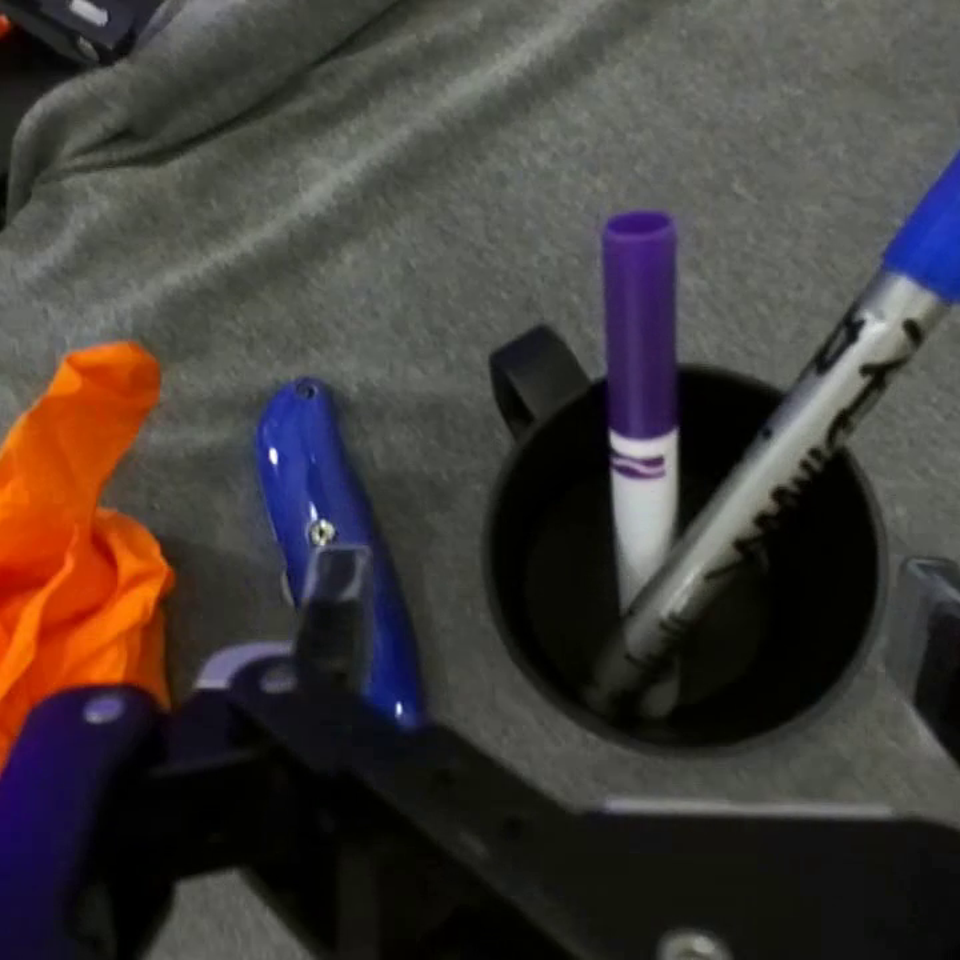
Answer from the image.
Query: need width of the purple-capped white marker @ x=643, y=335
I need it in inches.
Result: 0.6 in
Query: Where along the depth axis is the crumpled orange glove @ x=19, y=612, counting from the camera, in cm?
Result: 29.2 cm
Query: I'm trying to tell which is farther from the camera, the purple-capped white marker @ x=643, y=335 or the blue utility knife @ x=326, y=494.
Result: The blue utility knife
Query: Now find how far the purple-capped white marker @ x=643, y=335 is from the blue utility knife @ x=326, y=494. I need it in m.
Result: 0.164 m
